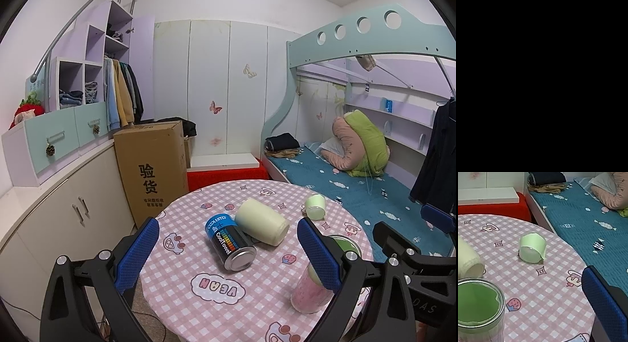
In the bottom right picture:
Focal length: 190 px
Between the small green cup at <532, 247> and the round table at <535, 309>, the distance is fourteen centimetres.
The vector from the cream cup at <458, 256> to the spot at <588, 305> has a length of twenty-seven centimetres.
Comparing the round table at <535, 309> and the spot at <540, 182>, the smaller distance from the camera belongs to the round table at <535, 309>.
The Euclidean distance from the spot at <543, 296> to the spot at <540, 182> measures one hundred thirty-six centimetres.
The depth of the small green cup at <532, 247> is forty-two centimetres.
